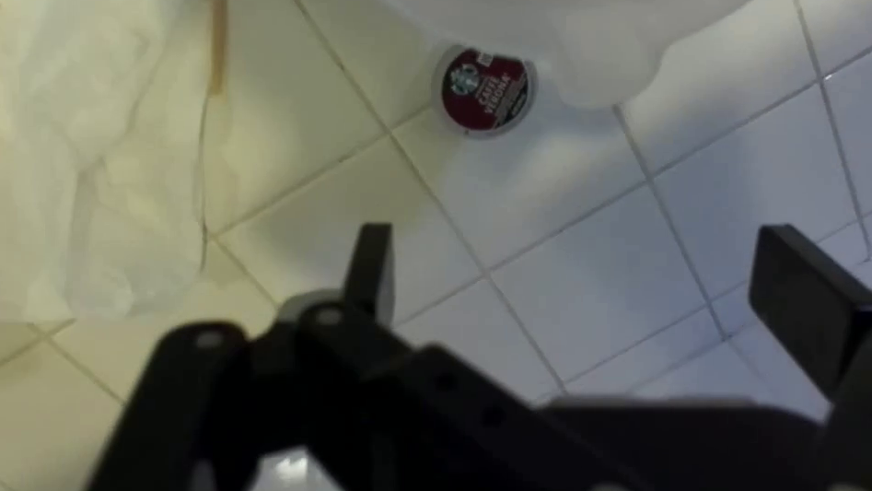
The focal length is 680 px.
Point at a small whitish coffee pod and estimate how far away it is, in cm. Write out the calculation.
Position in the image: (482, 84)
Edge pixels: (433, 84), (530, 106)
Size in the image = sqrt((530 - 433)**2 + (106 - 84)**2) = 99 px
Actual size ~ 4.7 cm
Depth = focal length * actual size / size in the image = 680 * 4.7 / 99 = 32.3 cm
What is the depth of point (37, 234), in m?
0.302
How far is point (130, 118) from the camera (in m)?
0.311
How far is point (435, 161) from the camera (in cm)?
36.8
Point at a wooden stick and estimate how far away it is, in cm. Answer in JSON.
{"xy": [216, 56], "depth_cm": 32.1}
